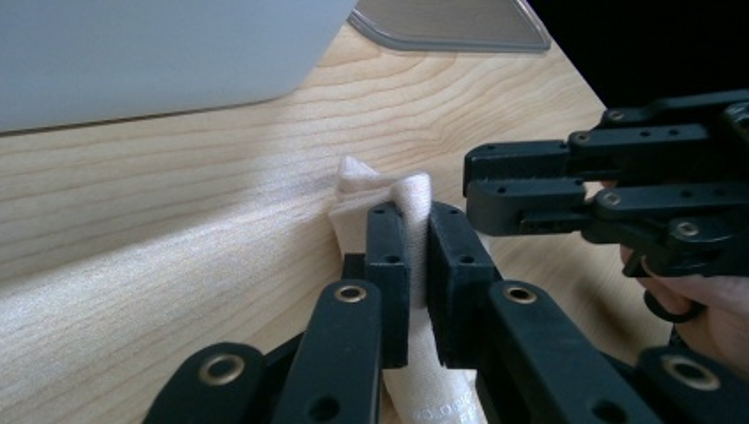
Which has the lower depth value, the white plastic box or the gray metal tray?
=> The white plastic box
